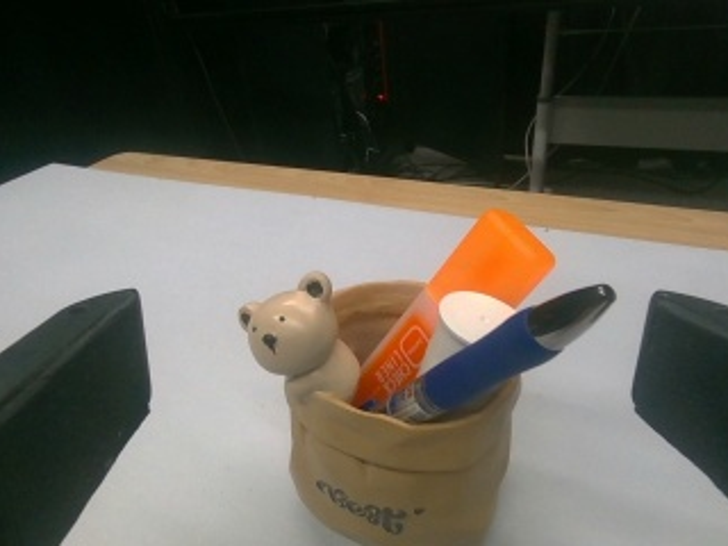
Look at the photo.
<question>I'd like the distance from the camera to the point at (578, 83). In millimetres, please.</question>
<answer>about 1750 millimeters</answer>
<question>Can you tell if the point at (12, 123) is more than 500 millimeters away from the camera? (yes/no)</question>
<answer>yes</answer>
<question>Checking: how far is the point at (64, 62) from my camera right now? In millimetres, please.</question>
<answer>about 1056 millimeters</answer>
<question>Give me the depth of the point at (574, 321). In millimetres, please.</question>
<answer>about 98 millimeters</answer>
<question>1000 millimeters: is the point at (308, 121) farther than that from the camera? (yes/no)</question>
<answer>yes</answer>
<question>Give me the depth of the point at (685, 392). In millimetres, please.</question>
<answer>about 78 millimeters</answer>
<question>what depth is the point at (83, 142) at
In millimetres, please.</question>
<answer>about 1115 millimeters</answer>
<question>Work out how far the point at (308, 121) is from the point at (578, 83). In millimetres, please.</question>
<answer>about 954 millimeters</answer>
